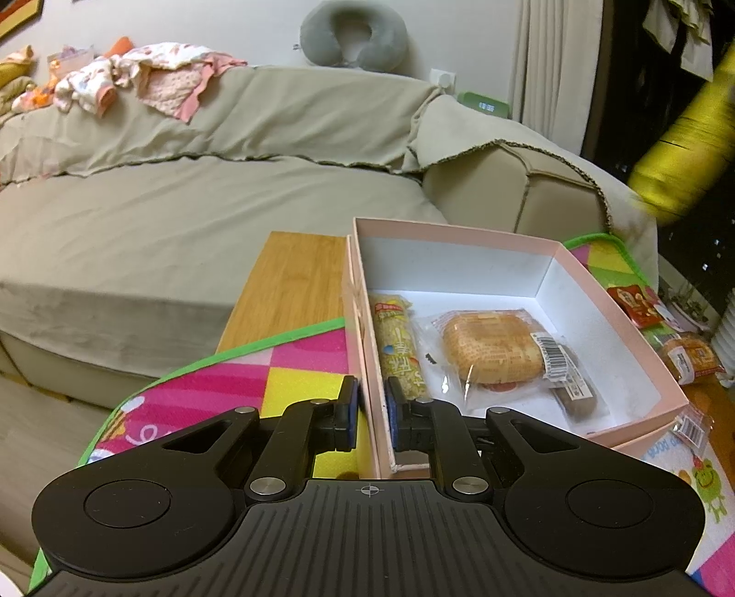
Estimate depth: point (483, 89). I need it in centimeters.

100.7 centimeters

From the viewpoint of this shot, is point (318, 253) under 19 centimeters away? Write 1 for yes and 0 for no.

0

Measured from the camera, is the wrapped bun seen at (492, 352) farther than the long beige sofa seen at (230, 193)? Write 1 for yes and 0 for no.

0

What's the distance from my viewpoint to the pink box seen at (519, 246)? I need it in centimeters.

29.1 centimeters

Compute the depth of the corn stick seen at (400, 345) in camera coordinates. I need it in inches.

8.7 inches

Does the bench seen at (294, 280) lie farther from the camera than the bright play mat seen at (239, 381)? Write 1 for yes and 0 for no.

1

